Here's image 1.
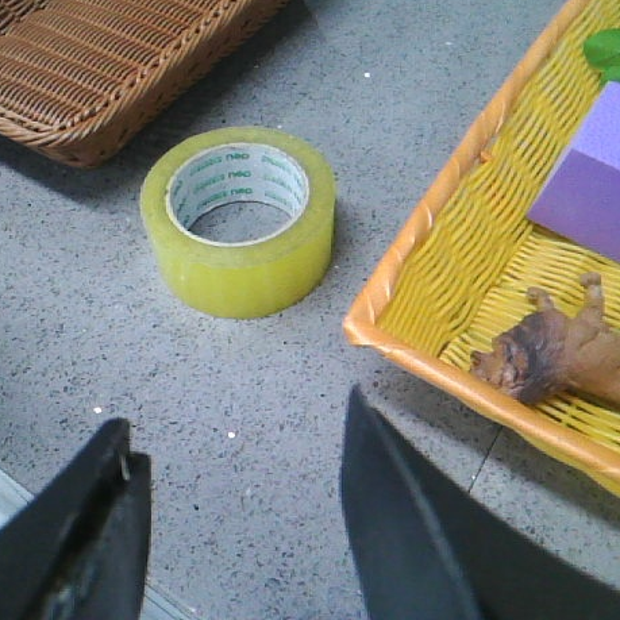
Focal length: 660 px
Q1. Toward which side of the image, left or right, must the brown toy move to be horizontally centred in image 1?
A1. Left.

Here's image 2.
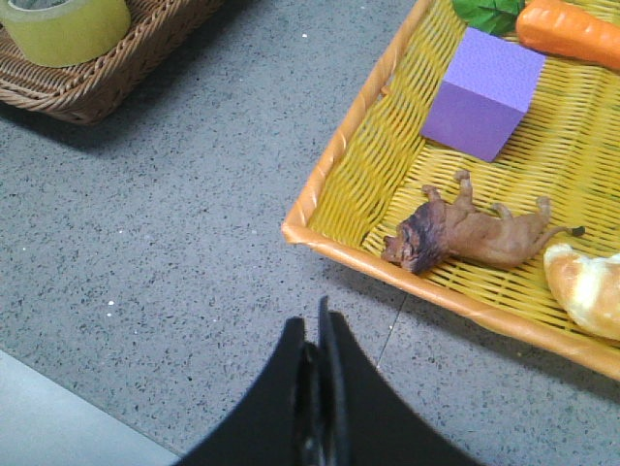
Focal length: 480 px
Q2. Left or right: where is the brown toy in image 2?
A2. Right.

